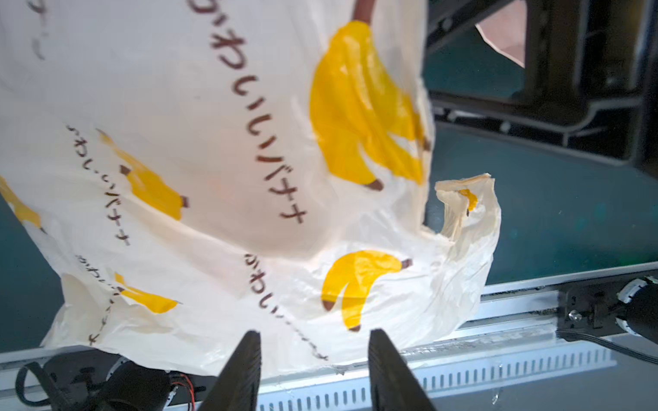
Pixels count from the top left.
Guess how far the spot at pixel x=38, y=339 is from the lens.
I'd estimate 0.302 m.
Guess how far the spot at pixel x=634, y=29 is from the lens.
I'd estimate 0.077 m.
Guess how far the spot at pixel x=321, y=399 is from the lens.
I'd estimate 0.358 m.
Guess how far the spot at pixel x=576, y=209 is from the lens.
I'd estimate 0.355 m.
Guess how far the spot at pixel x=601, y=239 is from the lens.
I'd estimate 0.367 m.
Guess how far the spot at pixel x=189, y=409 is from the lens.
I'd estimate 0.321 m.
